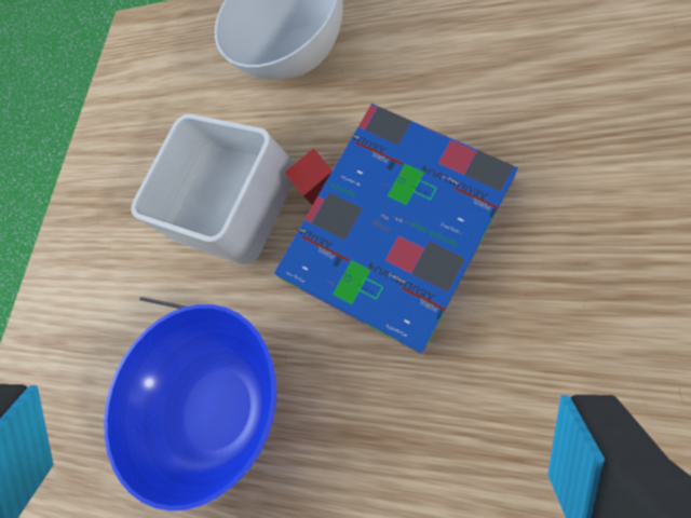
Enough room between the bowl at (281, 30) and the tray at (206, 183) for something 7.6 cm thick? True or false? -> False.
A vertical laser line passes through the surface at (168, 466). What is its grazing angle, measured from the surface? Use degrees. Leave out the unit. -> 46
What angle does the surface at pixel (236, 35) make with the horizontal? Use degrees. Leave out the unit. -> 65
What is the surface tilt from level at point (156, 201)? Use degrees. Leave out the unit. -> 90
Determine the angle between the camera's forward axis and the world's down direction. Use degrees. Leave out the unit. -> 31
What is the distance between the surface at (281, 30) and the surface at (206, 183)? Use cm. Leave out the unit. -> 16.2
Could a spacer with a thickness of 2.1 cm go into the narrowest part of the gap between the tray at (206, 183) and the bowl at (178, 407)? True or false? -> True.
